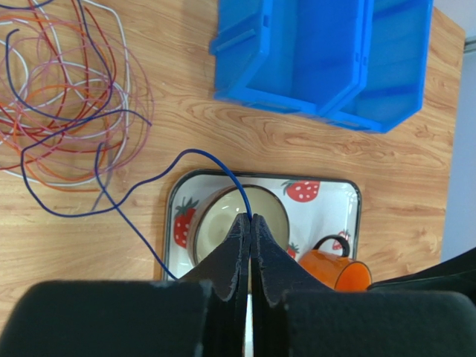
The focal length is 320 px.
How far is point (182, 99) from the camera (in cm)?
38.2
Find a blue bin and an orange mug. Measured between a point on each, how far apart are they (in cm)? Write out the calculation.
Blue bin: pixel (288, 47), depth ≈ 46.4 cm
Orange mug: pixel (343, 273), depth ≈ 48.0 cm
Offset in the image plane ≈ 34.2 cm
Depth offset = 48.0 − 46.4 = 1.6 cm
Total distance = √(offset in the image plane² + depth offset²) = √(34.2² + 1.6²) = 34.2 cm
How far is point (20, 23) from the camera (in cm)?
28.7
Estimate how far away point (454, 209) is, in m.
0.829
